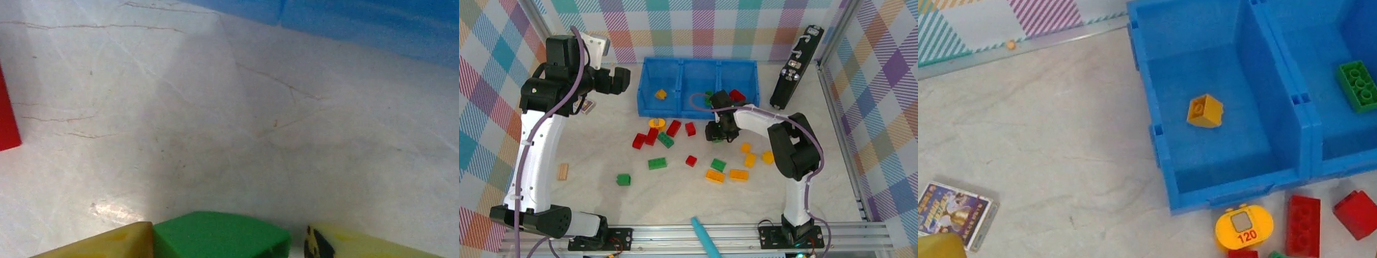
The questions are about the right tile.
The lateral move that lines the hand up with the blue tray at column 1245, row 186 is 8 cm right.
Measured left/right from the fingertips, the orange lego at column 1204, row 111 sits 5 cm right.
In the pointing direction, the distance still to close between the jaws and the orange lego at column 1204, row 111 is 38 cm.
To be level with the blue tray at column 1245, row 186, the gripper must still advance 28 cm.
